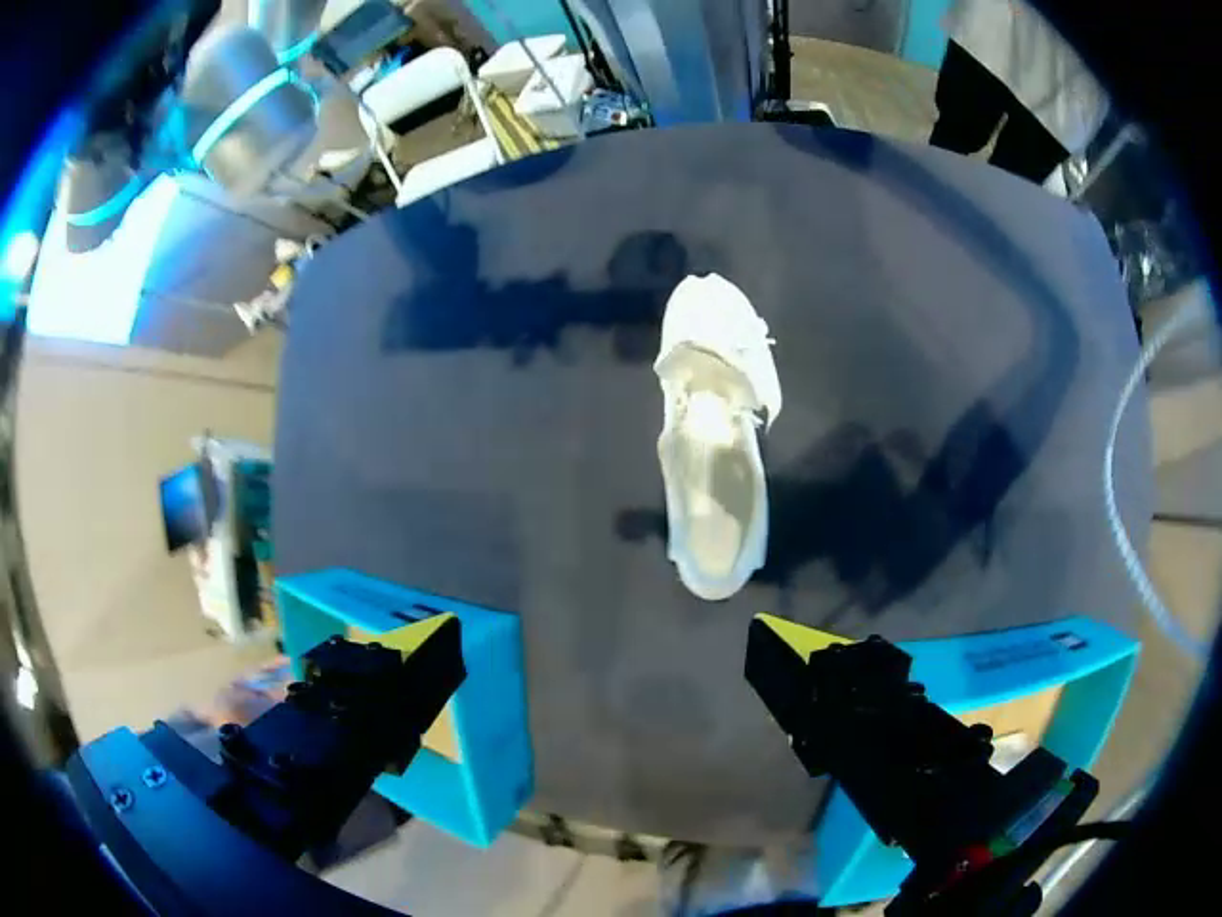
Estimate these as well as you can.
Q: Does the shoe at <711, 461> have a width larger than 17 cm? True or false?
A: False
